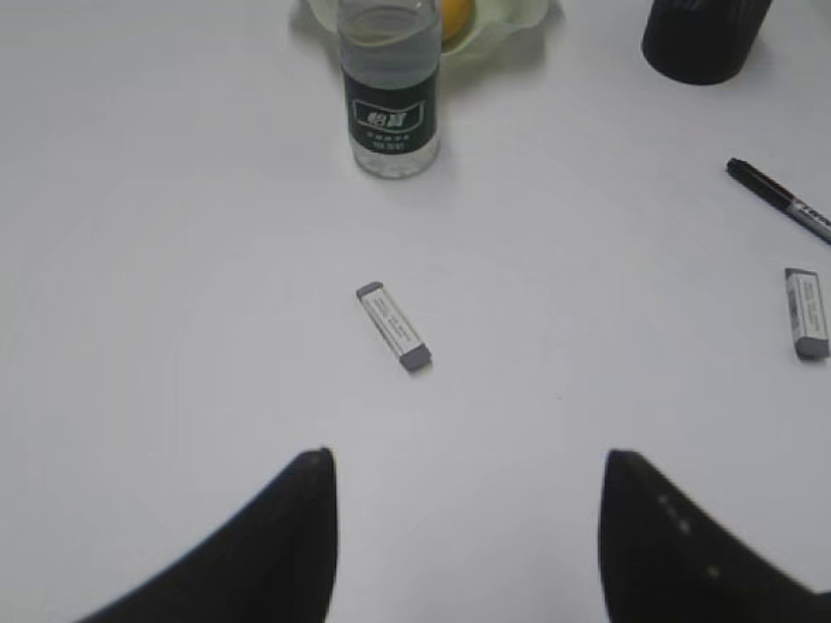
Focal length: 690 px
Imagine a barrier running down the left edge of the frame. Which would be nearer to it sideways, the bottle at (387, 36) or the grey-ended white eraser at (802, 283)?
Answer:
The bottle
Seen by the camera, which item is not farther right, the grey-ended white eraser or the bottle at (387, 36)?
Answer:
The bottle
If paint floods the photo upward from the bottom, does the bottle at (387, 36) stay clear of it longer than the grey-ended white eraser?
Answer:
Yes
